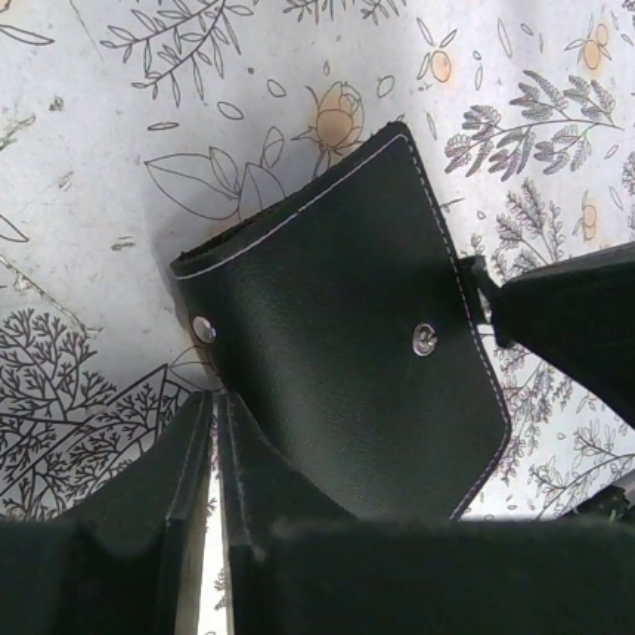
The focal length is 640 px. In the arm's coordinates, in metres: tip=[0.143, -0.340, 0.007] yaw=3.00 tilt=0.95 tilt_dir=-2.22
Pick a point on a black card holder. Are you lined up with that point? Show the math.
Black card holder: pixel (319, 288)
Going straight down, the gripper lands at: (215, 405)
Gap right in the image ≈ 0.019 m
Gap up in the image ≈ 0.027 m
Image right, in the arm's axes = (cos(yaw), sin(yaw)) = (cos(3.00), sin(3.00)) = (-0.990, 0.141)
Image up, in the arm's axes = (-sin(yaw), cos(yaw)) = (-0.141, -0.990)
Move = gap right × image right + gap up × image up = 0.019 × (-0.990, 0.141) + 0.027 × (-0.141, -0.990) = (-0.023, -0.024) m
Goal = tip + move = (0.143, -0.340) + (-0.023, -0.024) = (0.120, -0.364) m
Distance to move = √((-0.023)² + (-0.024)²) = 0.033 m
Lined up (within 0.02 m)? 0.033 ≥ 0.02, so no
